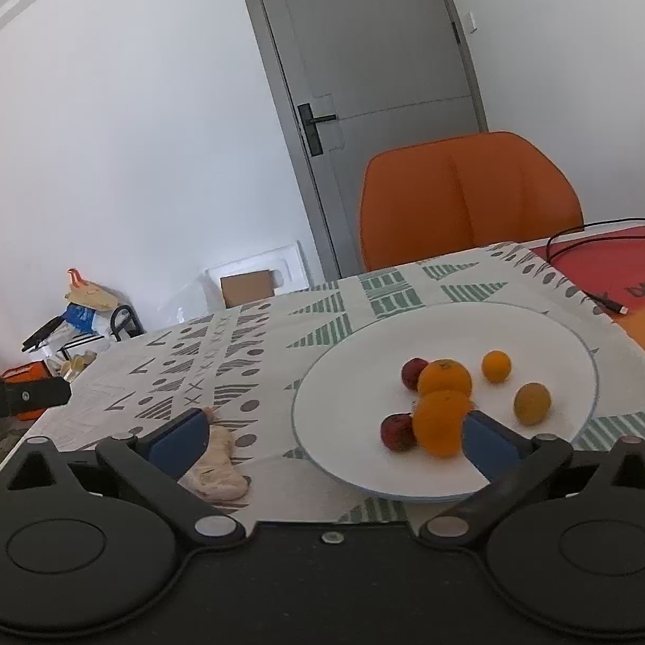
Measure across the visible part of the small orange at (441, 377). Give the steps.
True size: about 3.6 cm
Endpoints: (418, 377), (471, 377)
Size in the image = 471 - 418 = 53 px
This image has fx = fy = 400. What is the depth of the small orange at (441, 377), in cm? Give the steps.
Distance from the camera = focal length * true size / size in the image = 400 * 3.6 / 53 = 27.2 cm
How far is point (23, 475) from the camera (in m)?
0.061
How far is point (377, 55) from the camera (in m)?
1.409
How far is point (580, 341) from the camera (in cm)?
23.4
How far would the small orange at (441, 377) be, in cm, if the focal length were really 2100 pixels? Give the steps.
Distance from the camera = focal length * true size / size in the image = 2100 * 3.6 / 53 = 142.6 cm
